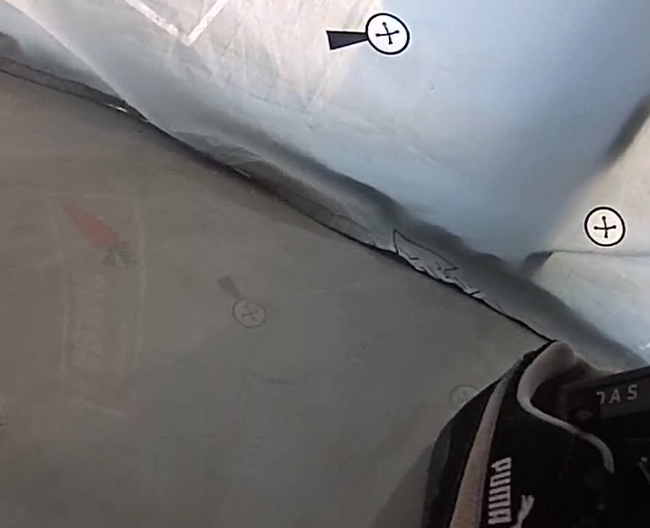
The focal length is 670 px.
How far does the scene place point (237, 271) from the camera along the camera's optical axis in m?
0.373

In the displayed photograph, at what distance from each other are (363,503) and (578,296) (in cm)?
28.3

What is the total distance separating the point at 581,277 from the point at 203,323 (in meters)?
0.294

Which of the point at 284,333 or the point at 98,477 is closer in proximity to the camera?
the point at 98,477

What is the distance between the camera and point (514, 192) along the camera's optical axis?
17.98 inches

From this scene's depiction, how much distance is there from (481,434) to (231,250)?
0.185 meters

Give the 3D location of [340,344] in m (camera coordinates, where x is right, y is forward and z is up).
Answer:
(0.009, 0.361, -0.043)

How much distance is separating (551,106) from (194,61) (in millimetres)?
238

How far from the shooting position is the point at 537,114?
42.6 centimetres

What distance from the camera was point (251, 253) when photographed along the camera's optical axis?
1.284ft

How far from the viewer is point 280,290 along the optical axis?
1.234ft

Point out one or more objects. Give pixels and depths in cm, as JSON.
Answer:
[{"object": "sneaker", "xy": [501, 496], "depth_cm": 22.9}]

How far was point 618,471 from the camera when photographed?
21.6 cm

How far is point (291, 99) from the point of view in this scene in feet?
1.491

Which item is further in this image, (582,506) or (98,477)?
(98,477)

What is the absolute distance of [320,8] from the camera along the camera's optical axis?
0.423m

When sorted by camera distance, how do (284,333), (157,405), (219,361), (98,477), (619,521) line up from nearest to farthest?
(619,521), (98,477), (157,405), (219,361), (284,333)

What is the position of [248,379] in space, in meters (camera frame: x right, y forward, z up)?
(-0.036, 0.309, -0.054)
